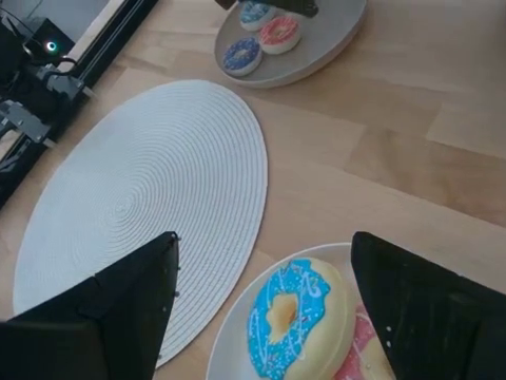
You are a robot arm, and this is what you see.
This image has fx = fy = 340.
Query: is the blue donut at x=240, y=54 thinner than 2 cm across
Result: no
Query: Now find how far the pink-iced donut at x=278, y=35 is from the white plate at x=225, y=358. Measure in cm. Number only.
Result: 32.8
Query: I need to know which is nearer the camera, the white plate at x=225, y=358 or the pink-iced donut at x=278, y=35.
Result: white plate
